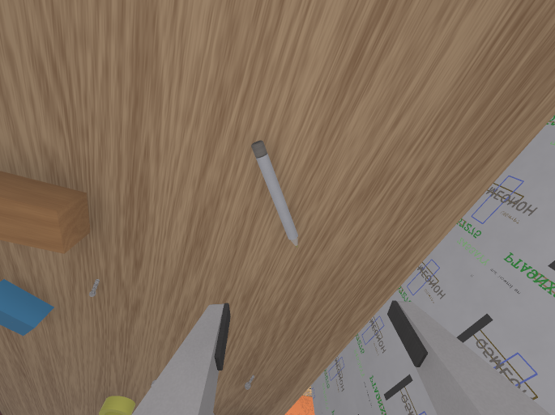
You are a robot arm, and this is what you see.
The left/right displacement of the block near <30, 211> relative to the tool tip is 20.1 centimeters to the left.
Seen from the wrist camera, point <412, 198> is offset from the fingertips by 10.9 centimeters to the right.
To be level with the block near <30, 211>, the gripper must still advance 7.9 centimeters.
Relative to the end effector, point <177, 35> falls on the left.
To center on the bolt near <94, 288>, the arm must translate left.
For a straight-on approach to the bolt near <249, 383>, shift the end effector 5.0 centimeters to the left and 30.6 centimeters down.
